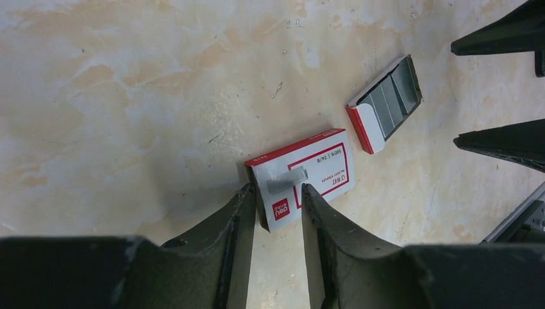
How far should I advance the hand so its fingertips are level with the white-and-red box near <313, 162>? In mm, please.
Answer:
18 mm.
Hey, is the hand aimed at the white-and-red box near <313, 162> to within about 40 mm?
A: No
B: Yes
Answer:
B: Yes
